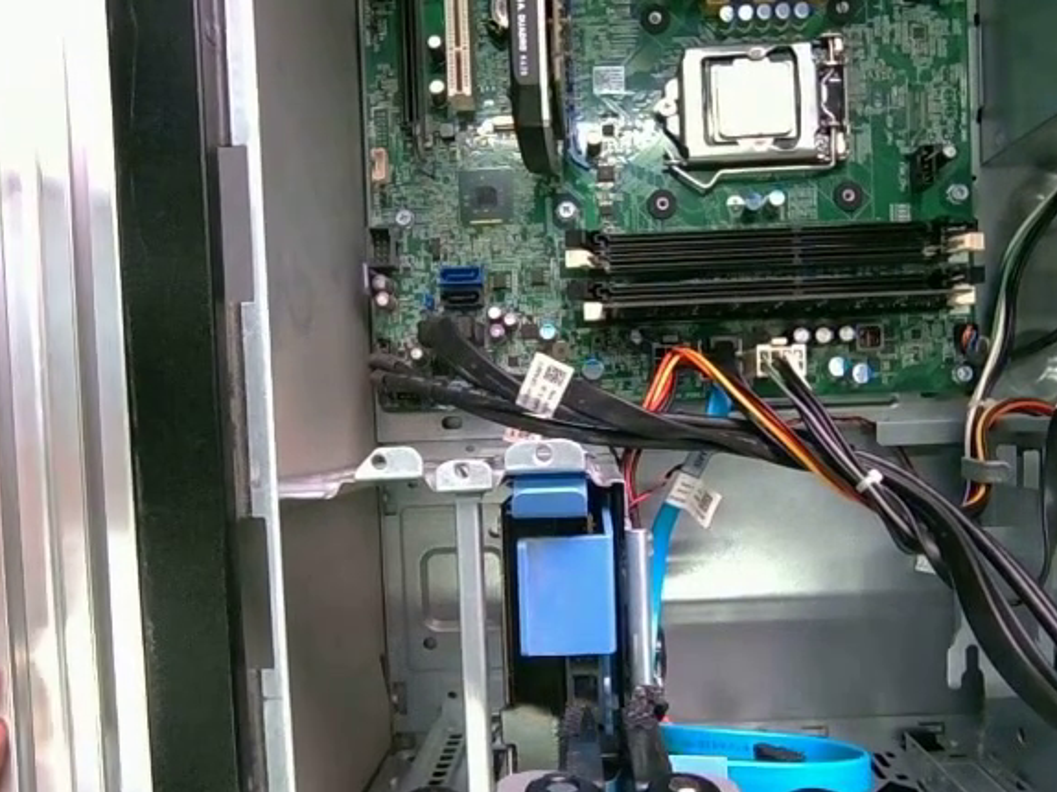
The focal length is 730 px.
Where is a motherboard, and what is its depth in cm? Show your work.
Location: (612, 183)
Edge pixels: (369, 198), (971, 198)
Size in the image = 971 - 369 = 602 px
Actual size ≈ 24.3 cm
Depth = focal length × actual size / size in the image = 730 × 24.3 / 602 = 29.5 cm
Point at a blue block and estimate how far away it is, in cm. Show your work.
Location: (562, 571)
Edge pixels: (564, 538), (570, 654)
Size in the image = √((570 - 564)² + (654 - 538)²) = 116 px
Actual size ≈ 2.5 cm
Depth = focal length × actual size / size in the image = 730 × 2.5 / 116 = 15.7 cm
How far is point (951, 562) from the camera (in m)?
0.223
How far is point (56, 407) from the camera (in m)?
0.322
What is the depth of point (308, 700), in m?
0.218
